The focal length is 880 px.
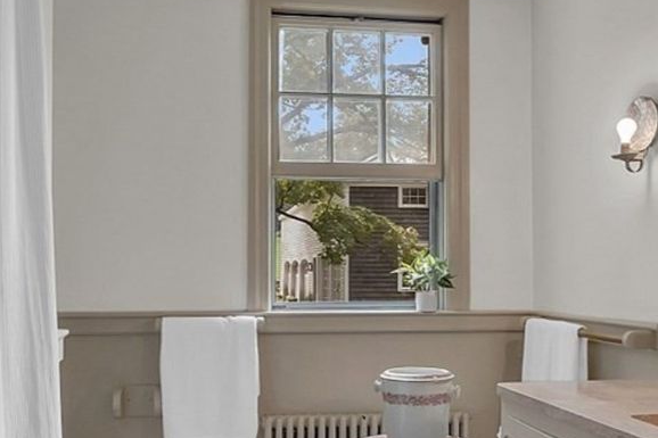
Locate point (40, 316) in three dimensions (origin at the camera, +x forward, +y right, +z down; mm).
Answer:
(2038, -661, 227)

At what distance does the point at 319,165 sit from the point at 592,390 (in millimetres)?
1805

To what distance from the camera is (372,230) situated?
4.01 meters

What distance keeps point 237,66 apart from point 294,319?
1.13 metres

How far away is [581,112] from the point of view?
3.53 metres

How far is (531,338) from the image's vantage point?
3.67m

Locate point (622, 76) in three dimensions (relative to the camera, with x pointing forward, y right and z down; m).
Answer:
(3.18, 1.07, -0.52)

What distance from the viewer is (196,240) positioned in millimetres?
3800

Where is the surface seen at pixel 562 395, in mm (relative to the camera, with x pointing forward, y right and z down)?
(2420, 663, 499)

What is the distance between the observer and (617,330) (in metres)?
3.07

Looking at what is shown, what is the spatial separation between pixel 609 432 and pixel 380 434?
74.7 inches

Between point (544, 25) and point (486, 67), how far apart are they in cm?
31

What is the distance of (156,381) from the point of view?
3770mm

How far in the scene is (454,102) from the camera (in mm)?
4002

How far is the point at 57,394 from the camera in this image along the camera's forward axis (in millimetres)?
2100

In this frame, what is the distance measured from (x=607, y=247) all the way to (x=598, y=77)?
2.18 feet

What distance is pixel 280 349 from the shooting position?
3.82 metres

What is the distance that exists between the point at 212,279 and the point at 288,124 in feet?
2.54
